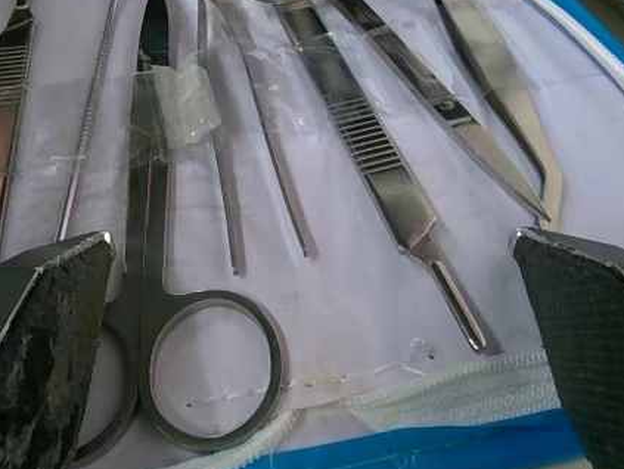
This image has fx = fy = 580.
1. how about point 192,286, is it farther than 20 cm from the camera
no
2. What depth would a depth sensor at the camera report for point 528,2? Tell me briefly.
About 17.1 cm from the camera.
3. Depth of point 8,289 from the viewer? Tell me briefly.
Somewhere near 6.4 cm.
